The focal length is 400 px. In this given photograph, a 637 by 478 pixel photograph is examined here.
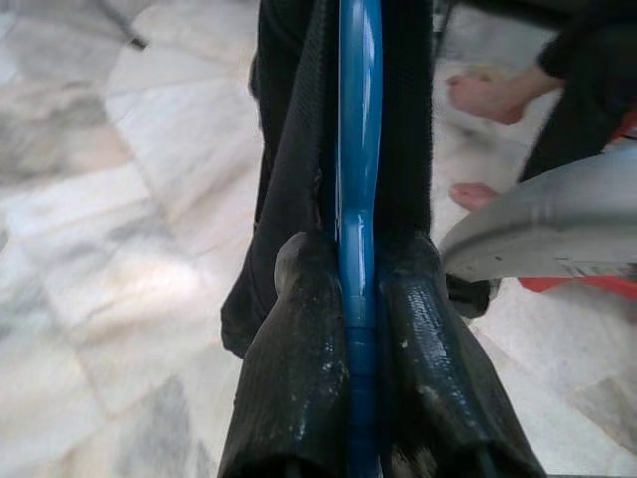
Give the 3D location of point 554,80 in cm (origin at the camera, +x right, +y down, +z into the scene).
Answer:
(46.9, -32.0, 78.6)

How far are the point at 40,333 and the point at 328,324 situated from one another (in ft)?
2.894

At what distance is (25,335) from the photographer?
74.5 cm

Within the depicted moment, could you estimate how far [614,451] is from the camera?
2.593 feet

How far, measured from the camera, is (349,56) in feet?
0.260

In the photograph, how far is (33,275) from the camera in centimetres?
79.6

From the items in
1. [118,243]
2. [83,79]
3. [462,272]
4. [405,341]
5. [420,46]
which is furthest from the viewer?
[83,79]

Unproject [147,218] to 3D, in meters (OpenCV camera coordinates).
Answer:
(-0.377, -0.049, 0.872)

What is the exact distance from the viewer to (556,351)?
2.825 feet

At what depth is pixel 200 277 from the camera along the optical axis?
0.829m

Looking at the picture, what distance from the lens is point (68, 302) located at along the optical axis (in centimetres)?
77.8

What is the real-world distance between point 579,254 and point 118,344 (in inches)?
29.77

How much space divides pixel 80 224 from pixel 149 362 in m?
0.348

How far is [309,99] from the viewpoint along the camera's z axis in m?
0.095

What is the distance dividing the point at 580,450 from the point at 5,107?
149.2 centimetres

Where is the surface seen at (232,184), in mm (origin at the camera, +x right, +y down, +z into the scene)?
(-203, -131, 930)

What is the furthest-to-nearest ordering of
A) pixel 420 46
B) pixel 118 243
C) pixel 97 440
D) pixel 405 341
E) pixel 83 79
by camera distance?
pixel 83 79
pixel 118 243
pixel 97 440
pixel 420 46
pixel 405 341

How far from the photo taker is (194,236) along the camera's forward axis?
2.844ft

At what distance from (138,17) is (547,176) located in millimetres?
1207

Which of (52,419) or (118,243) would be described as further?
(118,243)

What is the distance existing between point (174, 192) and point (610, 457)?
1.060 m

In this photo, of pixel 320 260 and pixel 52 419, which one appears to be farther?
pixel 52 419

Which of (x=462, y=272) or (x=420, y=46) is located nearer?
(x=420, y=46)
